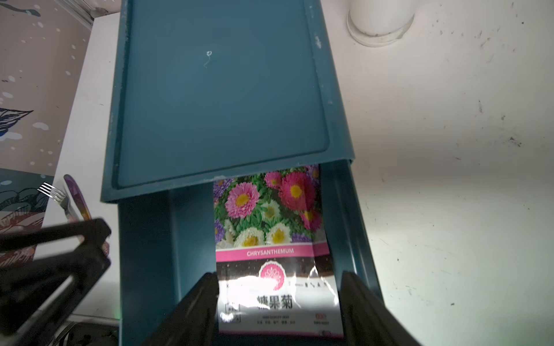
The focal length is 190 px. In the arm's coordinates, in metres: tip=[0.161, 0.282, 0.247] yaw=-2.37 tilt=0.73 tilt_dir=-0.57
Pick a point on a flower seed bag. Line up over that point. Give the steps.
Flower seed bag: pixel (269, 239)
Spot straight below the gripper: (295, 257)
Offset right in the picture ~ -0.022 m
Offset up in the picture ~ 0.013 m
Picture right, in the arm's axes = (cos(yaw), sin(yaw)) = (cos(-2.37), sin(-2.37)) = (-0.717, -0.697)
Picture up, in the arm's axes = (-sin(yaw), cos(yaw)) = (0.697, -0.717)
Move = offset right * picture right + offset up * picture up = -0.022 * (-0.717, -0.697) + 0.013 * (0.697, -0.717) = (0.025, 0.006) m
Goal = tip + move = (0.161, 0.282) + (0.025, 0.006) = (0.186, 0.288) m
Length of the move = sqrt(0.025**2 + 0.006**2) = 0.026 m
Lined up to begin with (within 0.02 m)? 0.026 >= 0.02, so no
